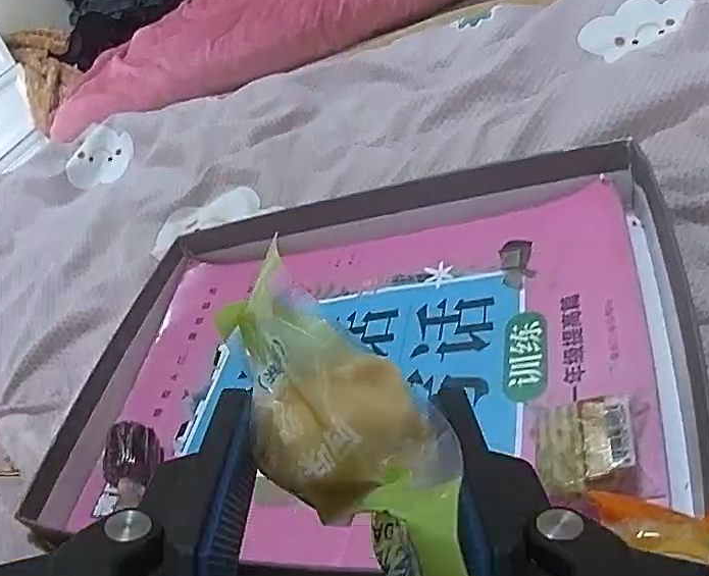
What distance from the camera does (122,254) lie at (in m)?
0.488

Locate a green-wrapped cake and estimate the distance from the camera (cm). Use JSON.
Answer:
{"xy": [344, 429], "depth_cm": 10.5}

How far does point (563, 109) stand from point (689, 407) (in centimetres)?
23.8

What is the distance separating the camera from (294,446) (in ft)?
0.354

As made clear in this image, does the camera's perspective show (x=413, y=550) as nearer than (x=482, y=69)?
Yes

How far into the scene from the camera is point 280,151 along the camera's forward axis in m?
0.505

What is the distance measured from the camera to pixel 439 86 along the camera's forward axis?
471 millimetres

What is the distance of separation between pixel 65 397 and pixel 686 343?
1.204 feet

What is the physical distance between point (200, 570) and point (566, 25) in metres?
0.494

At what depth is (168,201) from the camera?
0.529 m

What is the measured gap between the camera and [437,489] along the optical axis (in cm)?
9.5

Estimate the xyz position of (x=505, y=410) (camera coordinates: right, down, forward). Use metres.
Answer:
(0.063, 0.052, 0.255)

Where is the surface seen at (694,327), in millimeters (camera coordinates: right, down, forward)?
(126, 16, 208)

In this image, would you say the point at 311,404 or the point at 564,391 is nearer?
the point at 311,404

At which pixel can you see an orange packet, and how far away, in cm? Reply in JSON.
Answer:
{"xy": [680, 536], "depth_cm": 13.5}

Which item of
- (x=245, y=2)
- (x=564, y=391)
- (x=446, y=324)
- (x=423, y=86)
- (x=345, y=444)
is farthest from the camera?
(x=245, y=2)

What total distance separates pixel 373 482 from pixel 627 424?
0.435 ft

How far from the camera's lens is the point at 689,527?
136mm

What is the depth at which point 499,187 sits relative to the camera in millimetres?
346
